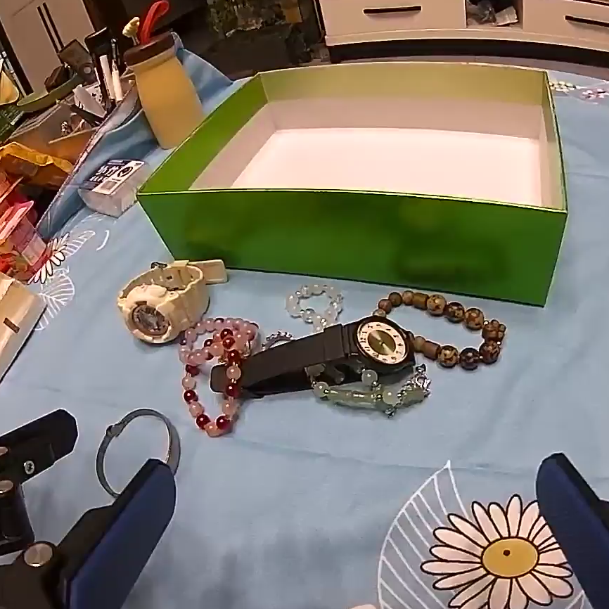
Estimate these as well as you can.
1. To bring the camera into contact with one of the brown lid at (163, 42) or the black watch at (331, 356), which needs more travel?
The brown lid
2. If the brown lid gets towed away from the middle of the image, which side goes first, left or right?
Left
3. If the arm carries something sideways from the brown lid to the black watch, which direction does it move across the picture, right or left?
Right
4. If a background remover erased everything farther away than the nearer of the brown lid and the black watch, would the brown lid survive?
No
